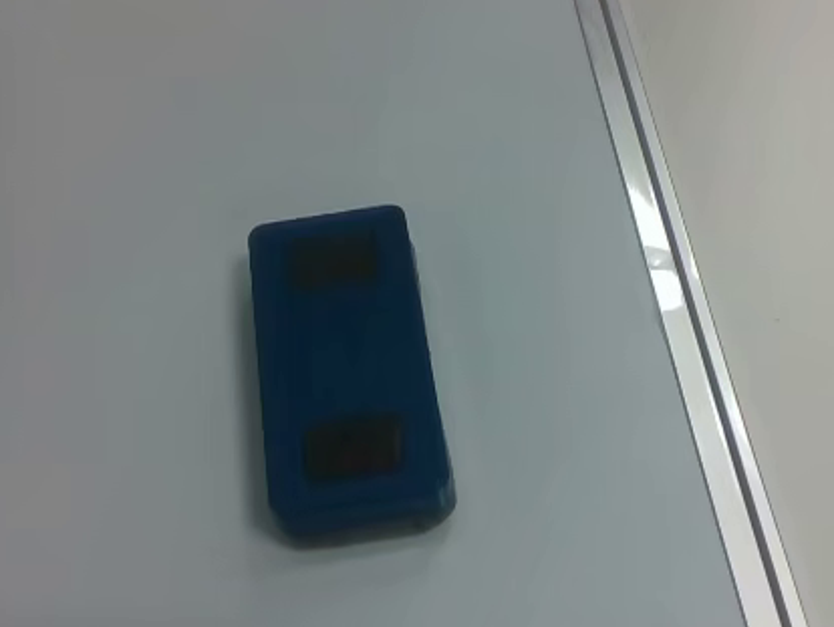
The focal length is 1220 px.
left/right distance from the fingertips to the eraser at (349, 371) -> Just about 30 millimeters left.
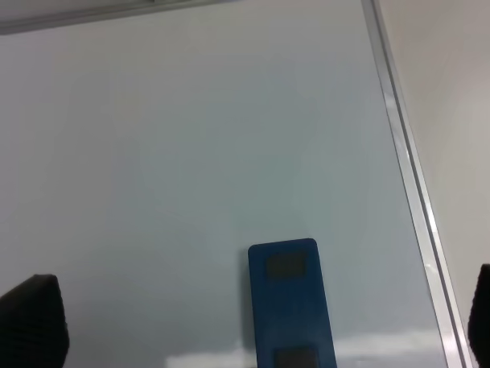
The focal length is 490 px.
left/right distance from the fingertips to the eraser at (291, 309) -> Just about 27 millimeters right.
